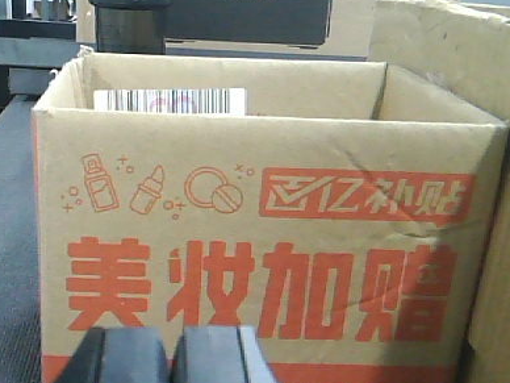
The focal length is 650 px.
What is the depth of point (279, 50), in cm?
95.8
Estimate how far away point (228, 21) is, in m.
0.938
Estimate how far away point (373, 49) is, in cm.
44.2
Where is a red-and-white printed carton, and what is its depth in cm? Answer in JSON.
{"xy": [321, 219], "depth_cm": 28.0}
